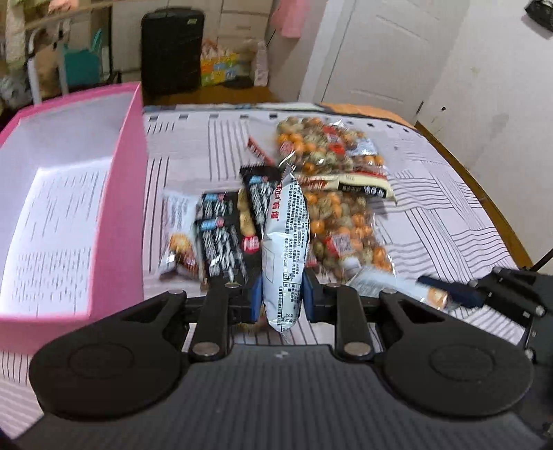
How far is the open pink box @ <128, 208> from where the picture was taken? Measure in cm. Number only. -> 19.7
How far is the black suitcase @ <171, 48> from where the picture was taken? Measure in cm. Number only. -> 109.6
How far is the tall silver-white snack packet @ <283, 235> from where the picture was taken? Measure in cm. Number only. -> 12.6
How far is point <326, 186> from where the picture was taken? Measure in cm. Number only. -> 29.6
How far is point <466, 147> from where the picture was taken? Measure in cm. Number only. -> 130.0
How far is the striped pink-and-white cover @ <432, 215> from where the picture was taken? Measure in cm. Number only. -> 35.6
